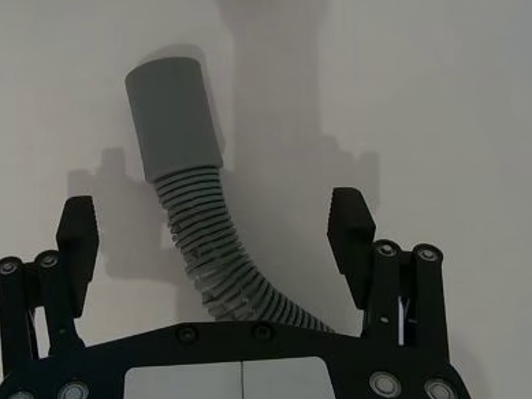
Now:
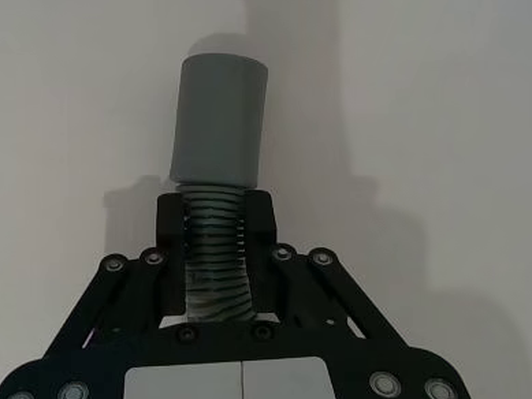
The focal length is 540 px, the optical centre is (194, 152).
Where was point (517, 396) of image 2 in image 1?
hidden
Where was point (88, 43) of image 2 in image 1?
[66, 56]
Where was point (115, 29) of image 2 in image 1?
[92, 44]
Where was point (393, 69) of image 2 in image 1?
[347, 80]
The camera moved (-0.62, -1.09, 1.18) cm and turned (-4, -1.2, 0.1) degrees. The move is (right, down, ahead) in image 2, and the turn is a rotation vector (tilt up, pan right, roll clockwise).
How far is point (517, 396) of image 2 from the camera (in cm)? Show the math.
Match in image 1: hidden, so can't triangulate
Estimated depth ≈ 15.4 cm
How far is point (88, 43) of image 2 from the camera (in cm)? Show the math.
Match in image 1: (66, 56)
Lens distortion: small
Without the rotation = (66, 56) rotated by (4, 1.2, -0.1) degrees = (76, 17)
Disparity in y = 17 - 43 = -26 px
Pixels from centre = 17 - 152 = -135 px
Depth = (focal length × move down - pixels from centre × move ahead) / disparity = (540 × (-1.09) - (-135) × 1.18) / (-26) = (-588.6 - (-159.3)) / (-26) = -429.3 / (-26) = 16.5 cm
